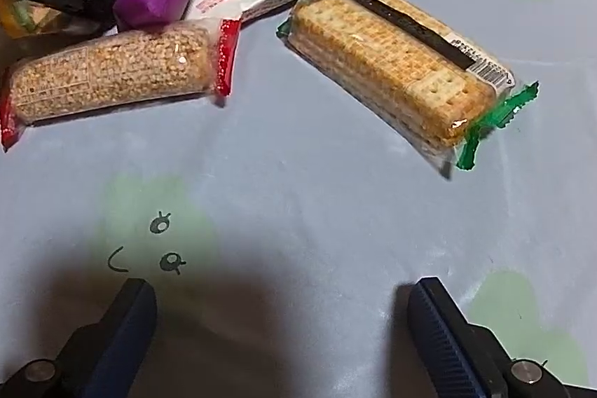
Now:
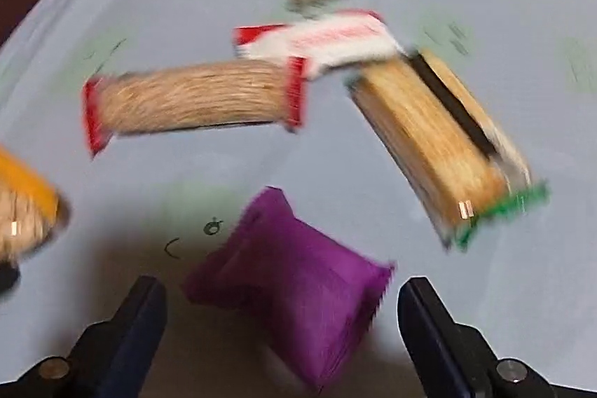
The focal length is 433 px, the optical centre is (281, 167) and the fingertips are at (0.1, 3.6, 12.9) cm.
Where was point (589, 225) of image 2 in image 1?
[589, 114]
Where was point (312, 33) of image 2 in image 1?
out of view
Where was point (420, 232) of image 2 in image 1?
[410, 168]
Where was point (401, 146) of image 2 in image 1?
[359, 79]
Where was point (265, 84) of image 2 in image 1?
[183, 47]
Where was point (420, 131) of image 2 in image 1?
[378, 55]
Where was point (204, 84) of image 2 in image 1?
[115, 54]
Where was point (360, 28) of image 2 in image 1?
out of view
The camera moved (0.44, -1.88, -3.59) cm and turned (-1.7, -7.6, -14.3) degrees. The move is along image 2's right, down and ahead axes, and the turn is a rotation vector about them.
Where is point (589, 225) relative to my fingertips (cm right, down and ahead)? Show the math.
Match in image 1: (589, 114)
Lens distortion: large, but it has little effect on this depth
Corrected for the turn = (589, 114) rotated by (1.7, 7.6, 14.3) degrees = (691, 189)
Parallax in x = 691 - 589 = 102 px
Pixels from centre = 691 - 281 = 410 px
Depth = (focal length × move right - pixels from centre × move ahead) / parallax = (433 × 0.44 - 410 × (-3.59)) / 102 = (190.52 - (-1471.9)) / 102 = 1662.42 / 102 = 16.3 cm
Right of the camera ≈ 14.4 cm
Down from the camera ≈ 2.7 cm
From the fingertips = (right, down, depth) - fingertips = (14.4, 2.7, 16.3) - (0.1, 3.6, 12.9) = (14.3, -0.9, 3.4) cm
Would closing now pinch that exact spot? no
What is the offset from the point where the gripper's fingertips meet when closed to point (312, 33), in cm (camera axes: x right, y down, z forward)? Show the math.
Match in image 1: out of view, so can't triangulate
Estimated depth ≈ 22.5 cm
Right of the camera ≈ 1.7 cm
Down from the camera ≈ -7.2 cm
From the fingertips = (right, down, depth) - fingertips = (1.7, -7.2, 22.5) - (0.1, 3.6, 12.9) = (1.6, -10.8, 9.6) cm
Would closing now pinch that exact spot? no
